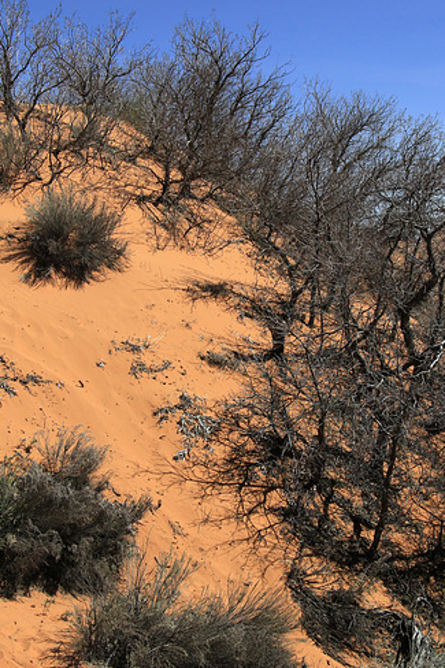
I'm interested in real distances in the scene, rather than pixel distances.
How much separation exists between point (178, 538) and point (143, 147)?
10.5 m

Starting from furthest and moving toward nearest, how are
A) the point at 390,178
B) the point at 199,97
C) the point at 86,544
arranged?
1. the point at 199,97
2. the point at 390,178
3. the point at 86,544

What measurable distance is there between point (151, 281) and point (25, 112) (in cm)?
639

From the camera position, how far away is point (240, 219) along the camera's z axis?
13.0m

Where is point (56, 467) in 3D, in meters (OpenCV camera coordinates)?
(-1.51, 1.21, 5.61)

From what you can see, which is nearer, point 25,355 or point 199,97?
point 25,355

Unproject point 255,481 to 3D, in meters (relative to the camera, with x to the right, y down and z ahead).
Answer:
(0.39, 1.71, 7.09)

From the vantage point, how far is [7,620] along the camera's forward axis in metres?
4.16

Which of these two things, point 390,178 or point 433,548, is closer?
point 433,548

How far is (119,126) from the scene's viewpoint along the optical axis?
1428cm

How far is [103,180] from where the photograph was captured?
40.2 feet

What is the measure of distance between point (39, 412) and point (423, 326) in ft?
21.2

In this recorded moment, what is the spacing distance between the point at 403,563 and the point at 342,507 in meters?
0.88

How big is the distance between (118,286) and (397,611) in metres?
5.73

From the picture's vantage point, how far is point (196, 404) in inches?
303

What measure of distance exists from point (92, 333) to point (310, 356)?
2965 millimetres

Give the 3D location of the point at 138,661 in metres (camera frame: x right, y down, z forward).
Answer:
(-0.53, 2.08, 3.94)

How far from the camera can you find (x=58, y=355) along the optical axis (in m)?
7.53

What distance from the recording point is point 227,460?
721 centimetres

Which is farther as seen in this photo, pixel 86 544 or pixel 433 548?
pixel 433 548

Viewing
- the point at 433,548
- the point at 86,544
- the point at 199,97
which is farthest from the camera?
the point at 199,97

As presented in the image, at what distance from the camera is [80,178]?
39.0ft

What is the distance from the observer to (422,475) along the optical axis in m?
7.81
